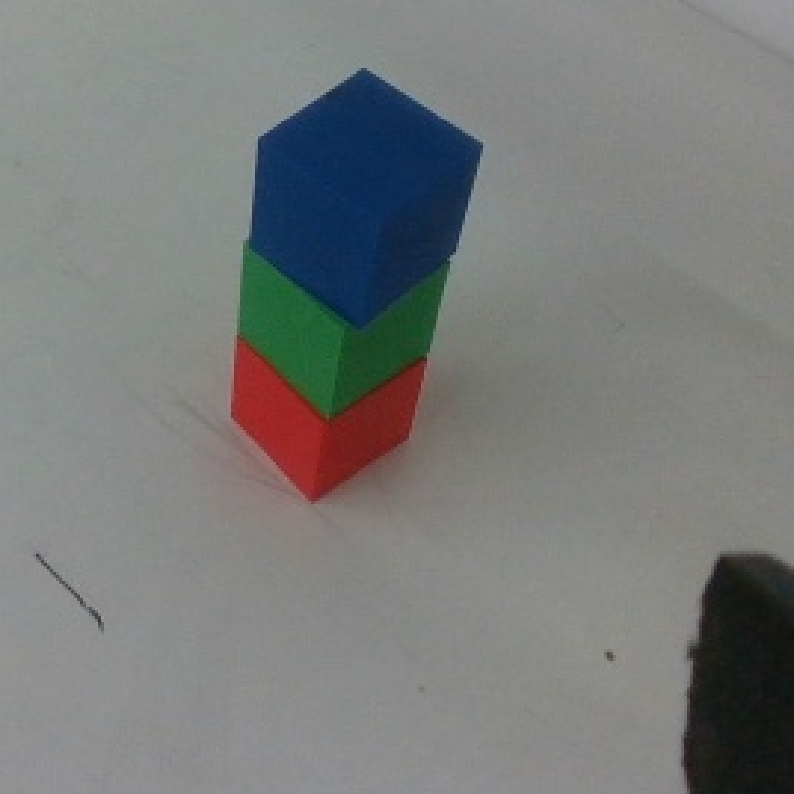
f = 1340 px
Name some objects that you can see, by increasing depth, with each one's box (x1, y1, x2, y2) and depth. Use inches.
1. blue cube: [249, 71, 483, 329]; 15.9 in
2. green cube: [237, 243, 447, 418]; 17.5 in
3. red cube: [231, 338, 427, 501]; 19.0 in

